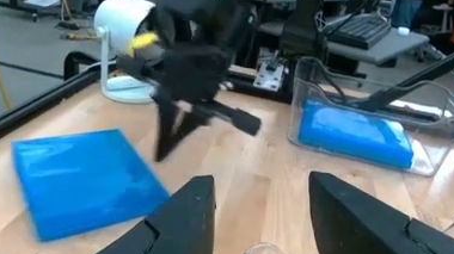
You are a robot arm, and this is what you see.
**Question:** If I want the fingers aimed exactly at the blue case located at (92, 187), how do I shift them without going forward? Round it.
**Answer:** 16 cm left; 17 cm down

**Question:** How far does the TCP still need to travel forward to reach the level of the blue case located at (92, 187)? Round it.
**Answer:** 28 cm

